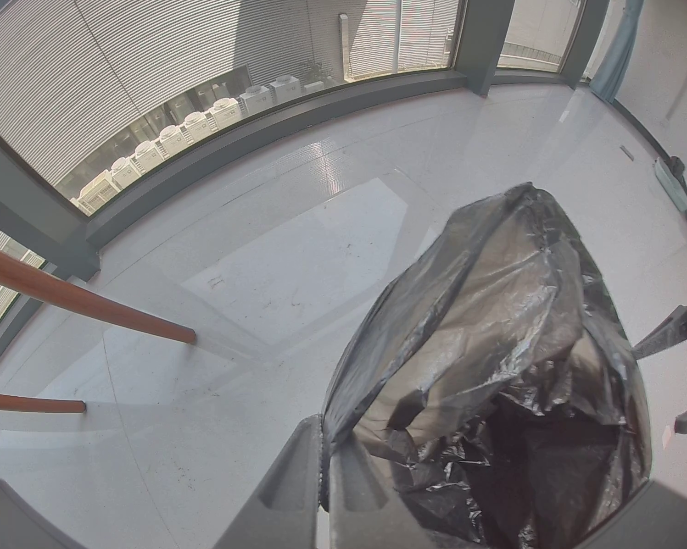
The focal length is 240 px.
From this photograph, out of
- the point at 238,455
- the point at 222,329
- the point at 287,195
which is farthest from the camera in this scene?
the point at 287,195

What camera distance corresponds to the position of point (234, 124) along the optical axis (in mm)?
572

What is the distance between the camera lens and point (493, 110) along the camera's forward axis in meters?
0.75

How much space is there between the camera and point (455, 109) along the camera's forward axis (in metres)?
0.72

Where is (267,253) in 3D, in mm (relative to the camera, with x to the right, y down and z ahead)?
(-145, -42, 448)

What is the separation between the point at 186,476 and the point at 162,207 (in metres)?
0.61

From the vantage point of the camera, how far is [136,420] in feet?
0.96

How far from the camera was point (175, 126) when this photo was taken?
1.570 feet

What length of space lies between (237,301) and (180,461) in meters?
0.31

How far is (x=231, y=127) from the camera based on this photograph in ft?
1.87

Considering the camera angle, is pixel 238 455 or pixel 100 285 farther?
pixel 100 285

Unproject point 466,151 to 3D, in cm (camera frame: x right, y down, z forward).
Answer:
(34.6, -34.8, 60.5)

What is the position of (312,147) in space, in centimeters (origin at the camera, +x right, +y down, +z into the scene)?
(-7.6, -33.6, 59.3)

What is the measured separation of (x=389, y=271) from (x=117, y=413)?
1.978 ft

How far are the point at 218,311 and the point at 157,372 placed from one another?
169mm

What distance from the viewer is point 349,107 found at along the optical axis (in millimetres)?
647

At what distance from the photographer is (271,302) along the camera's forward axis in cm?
40.3

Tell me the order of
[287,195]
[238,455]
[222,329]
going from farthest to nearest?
[287,195] > [222,329] > [238,455]

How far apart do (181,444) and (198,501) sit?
10.5 cm

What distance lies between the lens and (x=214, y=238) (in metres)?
0.47

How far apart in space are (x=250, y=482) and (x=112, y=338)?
41.3 cm

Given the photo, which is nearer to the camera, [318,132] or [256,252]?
[256,252]
